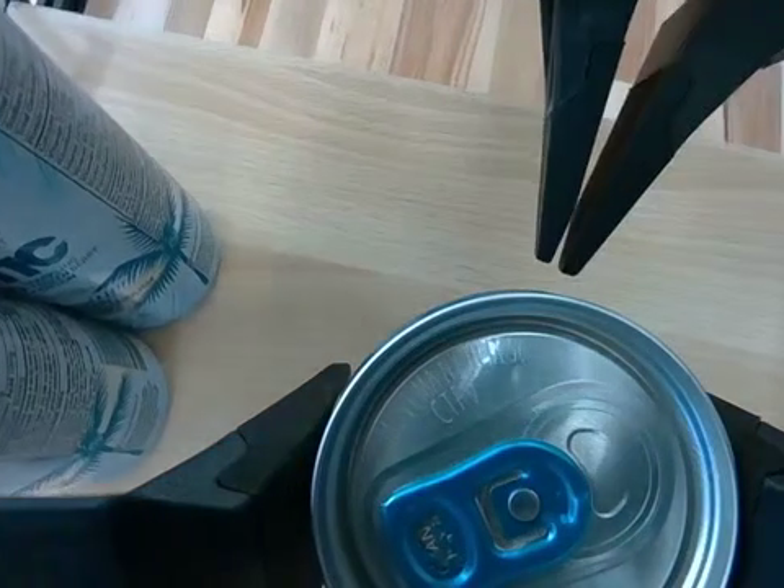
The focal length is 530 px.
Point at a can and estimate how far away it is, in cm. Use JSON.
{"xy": [526, 464], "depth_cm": 6.5}
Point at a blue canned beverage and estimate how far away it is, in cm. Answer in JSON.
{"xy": [51, 214], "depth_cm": 11.8}
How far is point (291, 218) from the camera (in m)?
0.219
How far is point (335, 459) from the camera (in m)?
0.066
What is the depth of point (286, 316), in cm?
21.0
